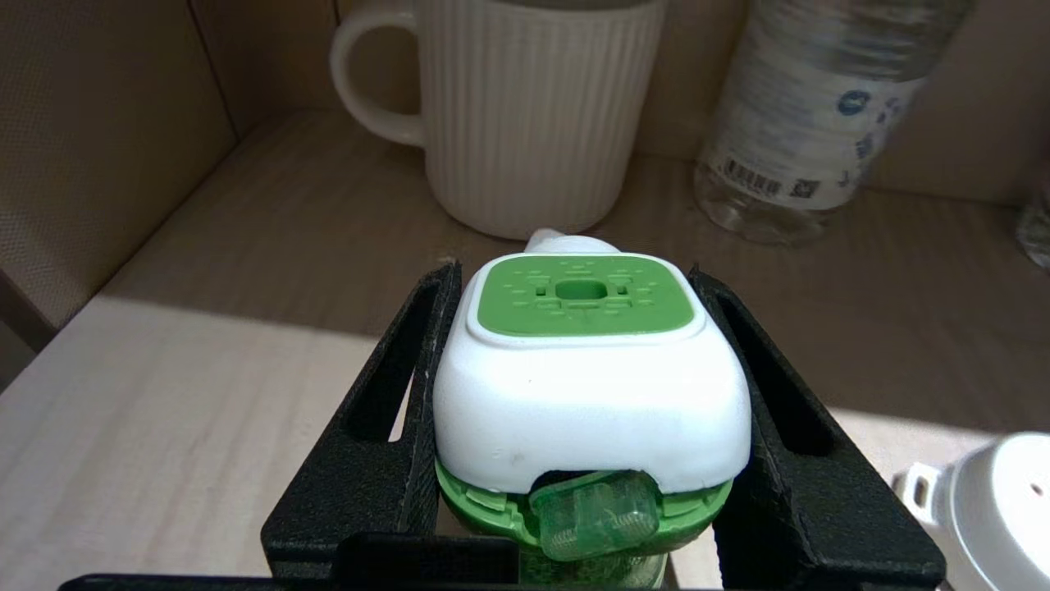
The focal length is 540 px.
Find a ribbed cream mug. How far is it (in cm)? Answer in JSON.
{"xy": [534, 64], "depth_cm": 17.9}
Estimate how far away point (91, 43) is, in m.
0.18
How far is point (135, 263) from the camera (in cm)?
19.9
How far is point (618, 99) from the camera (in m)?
0.20
